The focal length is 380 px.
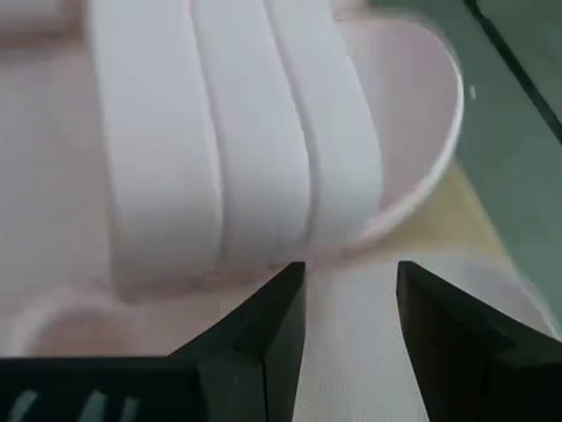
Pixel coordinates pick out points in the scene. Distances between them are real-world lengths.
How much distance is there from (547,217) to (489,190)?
0.764 feet

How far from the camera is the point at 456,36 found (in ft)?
5.263

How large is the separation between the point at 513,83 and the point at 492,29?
11.80 inches

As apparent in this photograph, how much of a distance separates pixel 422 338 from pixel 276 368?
0.038 m

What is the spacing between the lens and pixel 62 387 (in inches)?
1.46

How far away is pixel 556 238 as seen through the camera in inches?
49.37

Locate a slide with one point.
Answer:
(220,129)

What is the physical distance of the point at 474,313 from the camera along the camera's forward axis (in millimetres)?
70

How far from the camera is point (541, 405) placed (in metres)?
0.045

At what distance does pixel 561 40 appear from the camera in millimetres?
1635

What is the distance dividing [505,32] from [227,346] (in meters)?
2.051

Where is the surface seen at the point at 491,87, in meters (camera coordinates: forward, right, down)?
(1.511, 0.887, -0.523)

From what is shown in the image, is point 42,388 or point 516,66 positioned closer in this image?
point 42,388

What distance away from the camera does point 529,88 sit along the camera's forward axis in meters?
1.516

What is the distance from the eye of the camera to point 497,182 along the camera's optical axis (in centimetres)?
132.8

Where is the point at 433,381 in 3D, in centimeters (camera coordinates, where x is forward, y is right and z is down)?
(7.8, 3.3, 3.6)

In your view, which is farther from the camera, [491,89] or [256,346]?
[491,89]

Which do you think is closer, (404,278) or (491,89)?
(404,278)
